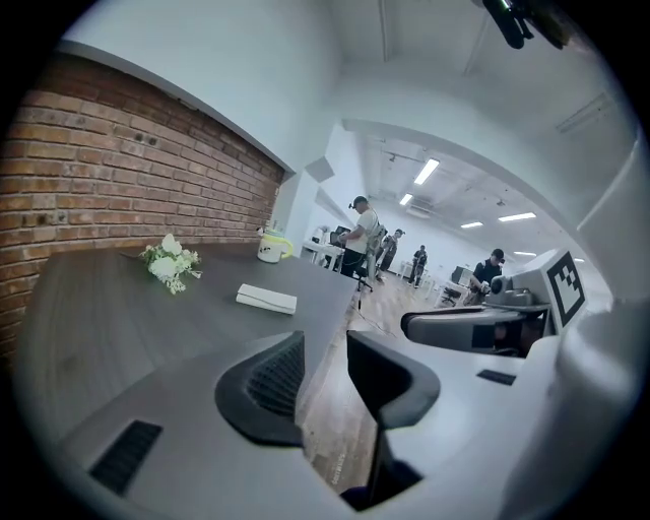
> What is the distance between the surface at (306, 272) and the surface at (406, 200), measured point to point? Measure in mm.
5132mm
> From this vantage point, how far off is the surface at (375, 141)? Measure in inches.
103.2in
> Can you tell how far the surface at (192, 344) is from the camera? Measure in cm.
19.5cm
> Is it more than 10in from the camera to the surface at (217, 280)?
yes
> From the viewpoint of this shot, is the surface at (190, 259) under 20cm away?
no
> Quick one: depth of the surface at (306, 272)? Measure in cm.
79.8cm
